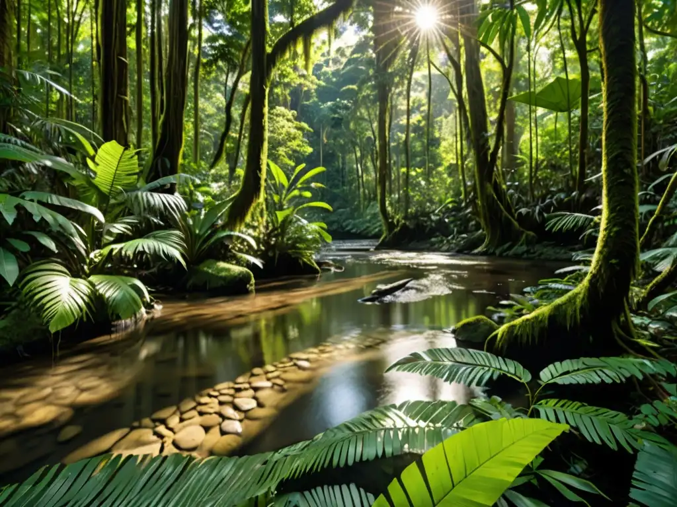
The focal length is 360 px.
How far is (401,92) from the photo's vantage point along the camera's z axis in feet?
70.4

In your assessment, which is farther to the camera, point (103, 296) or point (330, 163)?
point (330, 163)

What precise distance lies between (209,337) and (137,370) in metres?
0.80

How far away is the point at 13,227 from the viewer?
2879 millimetres

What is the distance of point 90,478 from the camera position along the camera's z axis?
75 centimetres

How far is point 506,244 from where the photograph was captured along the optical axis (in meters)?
9.93

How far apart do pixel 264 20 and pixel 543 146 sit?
38.3 feet

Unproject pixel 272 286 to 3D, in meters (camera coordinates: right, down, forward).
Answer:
(-1.14, 0.57, 6.18)

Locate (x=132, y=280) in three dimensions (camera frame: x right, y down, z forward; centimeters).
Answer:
(-187, 24, 323)

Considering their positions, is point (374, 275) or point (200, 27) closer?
point (374, 275)

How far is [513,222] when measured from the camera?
977 centimetres

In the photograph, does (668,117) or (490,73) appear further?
(490,73)

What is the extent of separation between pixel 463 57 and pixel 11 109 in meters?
12.7

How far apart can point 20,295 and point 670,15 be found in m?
5.37

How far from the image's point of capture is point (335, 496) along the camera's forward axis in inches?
34.4

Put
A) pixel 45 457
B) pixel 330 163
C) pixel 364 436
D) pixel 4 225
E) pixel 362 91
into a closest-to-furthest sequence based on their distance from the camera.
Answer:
pixel 364 436
pixel 45 457
pixel 4 225
pixel 362 91
pixel 330 163

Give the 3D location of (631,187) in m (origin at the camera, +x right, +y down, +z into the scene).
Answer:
(1.60, -0.36, 1.94)

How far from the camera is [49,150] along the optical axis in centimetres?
367

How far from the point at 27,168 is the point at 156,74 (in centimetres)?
534

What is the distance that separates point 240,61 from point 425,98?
101 feet

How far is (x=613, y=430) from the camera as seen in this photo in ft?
3.51

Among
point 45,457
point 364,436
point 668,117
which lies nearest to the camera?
point 364,436

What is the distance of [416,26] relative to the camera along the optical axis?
11.9m
